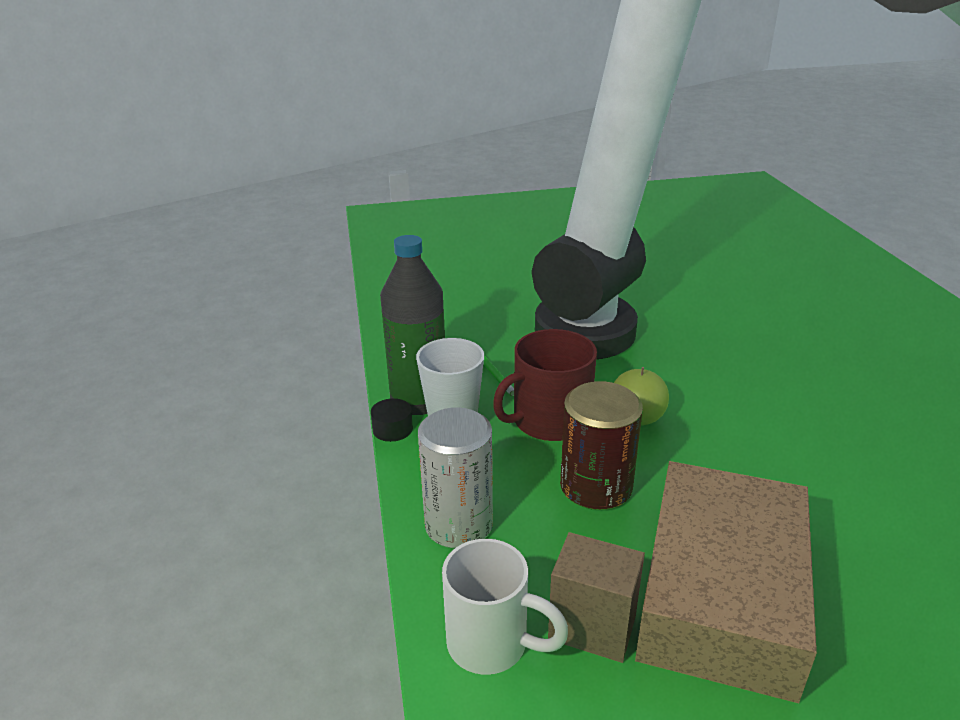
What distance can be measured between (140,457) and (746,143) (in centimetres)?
333.0

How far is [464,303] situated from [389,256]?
210mm

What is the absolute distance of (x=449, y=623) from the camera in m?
0.60

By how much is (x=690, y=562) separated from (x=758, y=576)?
53mm

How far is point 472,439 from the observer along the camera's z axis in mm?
662

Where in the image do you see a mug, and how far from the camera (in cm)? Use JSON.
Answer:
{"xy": [545, 386], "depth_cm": 81.4}

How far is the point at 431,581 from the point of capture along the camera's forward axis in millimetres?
686

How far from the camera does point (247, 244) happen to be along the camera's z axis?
2983 mm

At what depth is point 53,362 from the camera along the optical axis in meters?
2.28

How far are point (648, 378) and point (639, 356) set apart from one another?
15.2 centimetres

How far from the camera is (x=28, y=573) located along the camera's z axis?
5.217 ft

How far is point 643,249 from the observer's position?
0.99 meters

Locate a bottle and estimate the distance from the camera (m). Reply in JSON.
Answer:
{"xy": [410, 319], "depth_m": 0.826}

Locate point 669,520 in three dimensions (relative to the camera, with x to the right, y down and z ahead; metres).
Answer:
(0.164, 0.139, 0.659)

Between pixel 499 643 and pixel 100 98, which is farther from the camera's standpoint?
pixel 100 98

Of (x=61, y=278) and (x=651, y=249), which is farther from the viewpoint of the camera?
(x=61, y=278)

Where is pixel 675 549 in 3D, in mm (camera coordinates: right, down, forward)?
(162, 157, 631)

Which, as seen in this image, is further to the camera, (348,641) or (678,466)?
(348,641)

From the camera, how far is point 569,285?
95.1cm
